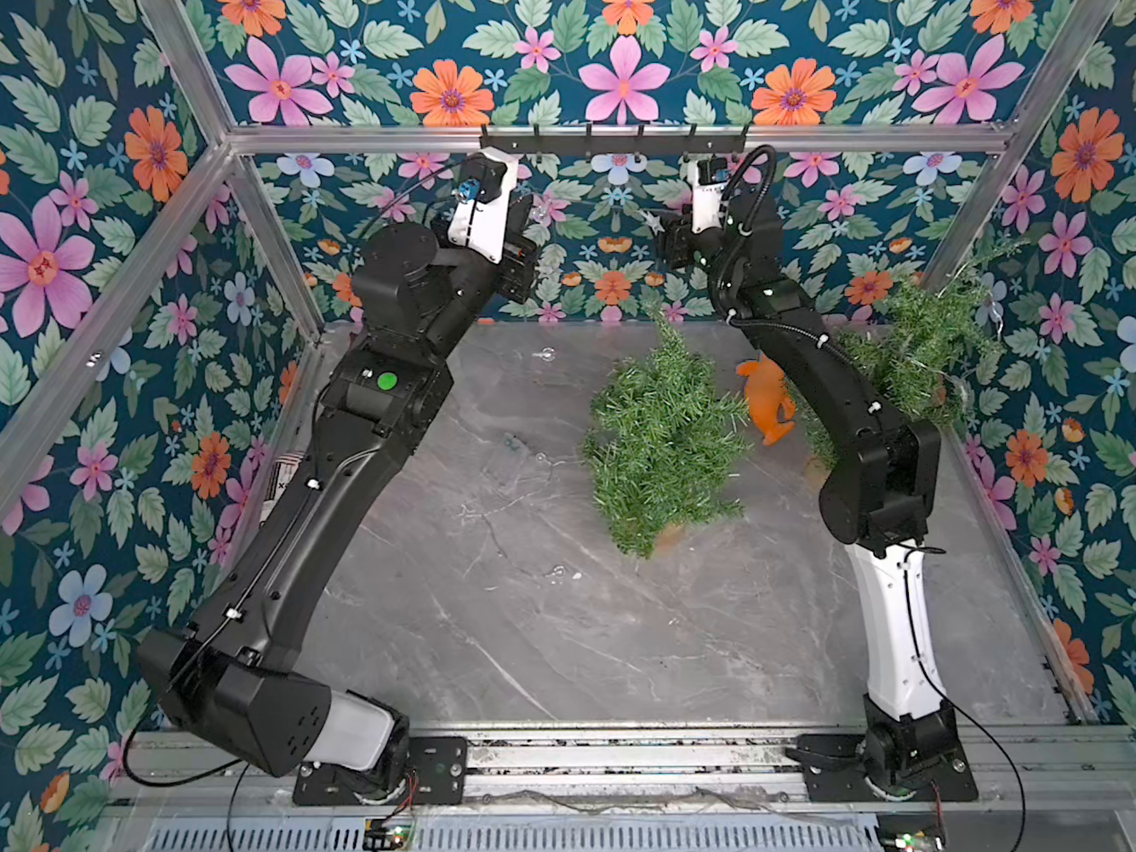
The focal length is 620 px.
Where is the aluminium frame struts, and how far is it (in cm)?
(241, 145), 94.6 cm
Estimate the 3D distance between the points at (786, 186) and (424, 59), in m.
0.600
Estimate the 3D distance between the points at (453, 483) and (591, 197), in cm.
52.9
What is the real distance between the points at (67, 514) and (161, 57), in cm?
59.8
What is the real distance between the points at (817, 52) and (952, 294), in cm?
40.5
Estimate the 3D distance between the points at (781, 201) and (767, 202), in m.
0.360
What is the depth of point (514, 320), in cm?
125.5
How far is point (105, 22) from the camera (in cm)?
73.9
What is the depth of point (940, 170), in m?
1.009
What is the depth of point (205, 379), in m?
0.944
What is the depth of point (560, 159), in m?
0.994
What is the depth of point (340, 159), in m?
0.990
